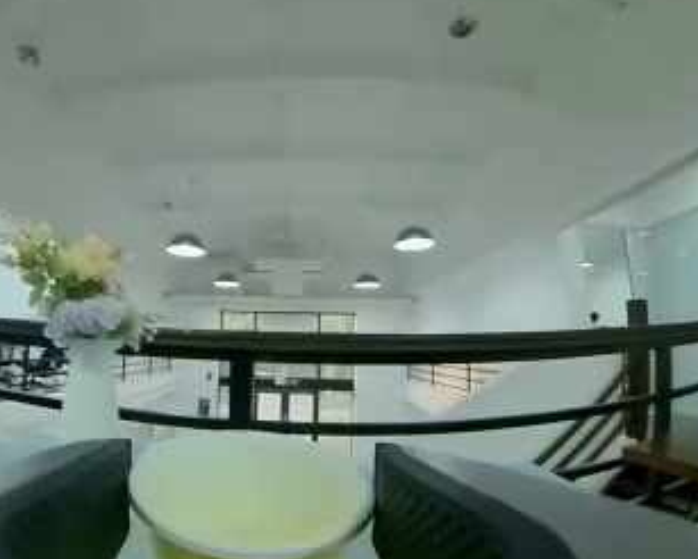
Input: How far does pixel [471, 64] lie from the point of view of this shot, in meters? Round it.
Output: ~3.2 m
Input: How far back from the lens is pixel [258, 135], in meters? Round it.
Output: ~4.1 m
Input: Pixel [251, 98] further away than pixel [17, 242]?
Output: Yes
